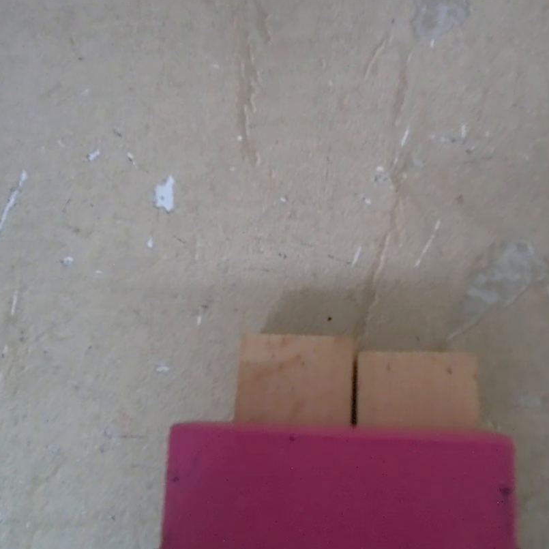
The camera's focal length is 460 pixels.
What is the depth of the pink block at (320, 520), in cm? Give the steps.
Physical size: about 5.8 cm
Edge pixels: (164, 511), (515, 532)
Size in the image = sqrt((515 - 164)^2 + (532 - 511)^2) = 352 px
Depth = focal length * physical size / size in the image = 460 * 5.8 / 352 = 7.6 cm
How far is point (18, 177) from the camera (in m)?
0.124
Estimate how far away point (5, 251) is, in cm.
12.1
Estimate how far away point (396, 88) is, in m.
0.121
